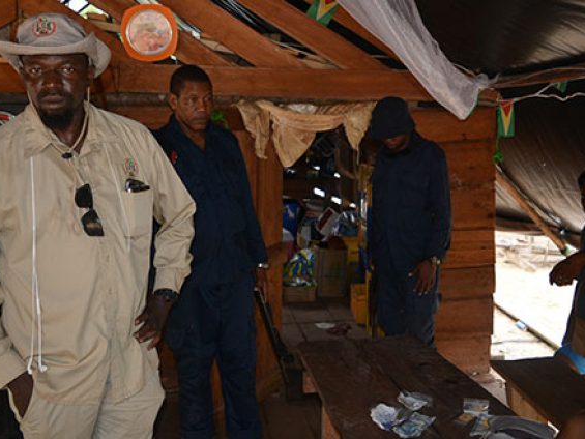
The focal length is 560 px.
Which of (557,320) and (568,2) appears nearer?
(568,2)

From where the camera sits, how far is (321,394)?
85.7 inches

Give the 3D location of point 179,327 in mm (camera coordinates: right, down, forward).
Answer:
(-581, 557, 2896)

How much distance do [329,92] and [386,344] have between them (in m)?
2.17

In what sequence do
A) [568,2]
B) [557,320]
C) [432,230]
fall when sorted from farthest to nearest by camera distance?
1. [557,320]
2. [432,230]
3. [568,2]

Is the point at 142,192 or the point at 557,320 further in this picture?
the point at 557,320

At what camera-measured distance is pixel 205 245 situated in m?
2.89

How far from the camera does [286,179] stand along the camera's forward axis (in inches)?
430

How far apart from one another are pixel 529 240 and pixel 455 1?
988cm

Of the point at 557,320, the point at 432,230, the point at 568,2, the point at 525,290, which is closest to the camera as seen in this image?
the point at 568,2

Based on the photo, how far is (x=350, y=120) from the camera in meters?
4.32

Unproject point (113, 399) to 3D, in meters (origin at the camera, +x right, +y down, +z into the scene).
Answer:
(-0.61, 0.61, 1.92)

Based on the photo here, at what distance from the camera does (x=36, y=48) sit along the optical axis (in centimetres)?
177

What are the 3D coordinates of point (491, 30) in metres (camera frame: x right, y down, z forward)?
(1.13, -1.08, 3.23)

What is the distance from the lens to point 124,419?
197 centimetres

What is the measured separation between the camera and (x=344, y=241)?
23.8ft

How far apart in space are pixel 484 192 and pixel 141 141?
11.1 feet

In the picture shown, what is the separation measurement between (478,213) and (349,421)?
10.4ft

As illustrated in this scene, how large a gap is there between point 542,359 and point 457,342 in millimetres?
1707

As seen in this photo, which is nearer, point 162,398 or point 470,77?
point 162,398

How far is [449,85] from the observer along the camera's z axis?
10.9 feet

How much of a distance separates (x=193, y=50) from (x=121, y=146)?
230 centimetres

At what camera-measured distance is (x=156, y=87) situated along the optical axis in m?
3.99
